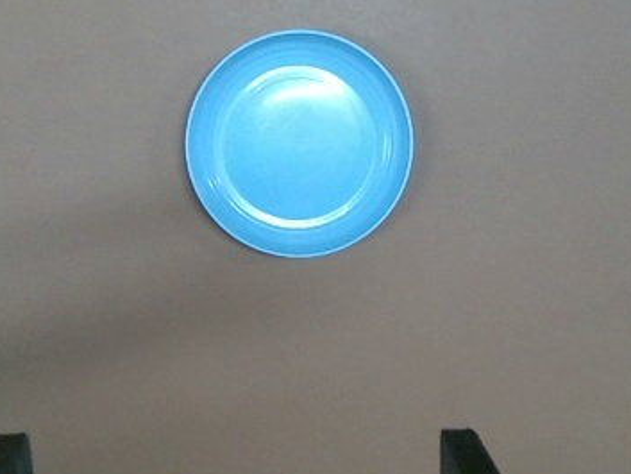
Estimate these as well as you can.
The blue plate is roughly 19.5 cm across.
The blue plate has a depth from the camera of 61.2 cm.
